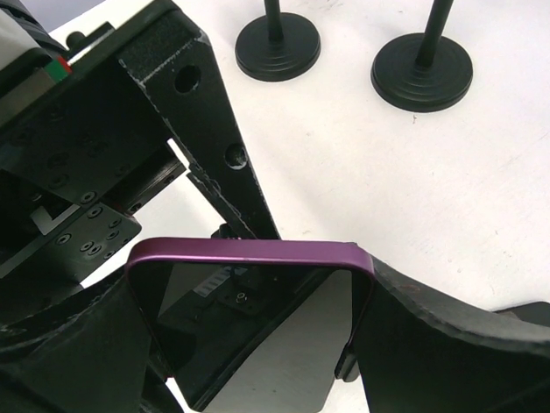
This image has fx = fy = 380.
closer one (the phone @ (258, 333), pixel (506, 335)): pixel (506, 335)
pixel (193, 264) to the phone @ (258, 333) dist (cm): 4
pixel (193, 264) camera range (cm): 10
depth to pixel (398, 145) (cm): 42
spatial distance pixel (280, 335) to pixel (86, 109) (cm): 9
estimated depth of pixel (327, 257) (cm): 11
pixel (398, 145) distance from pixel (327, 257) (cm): 35
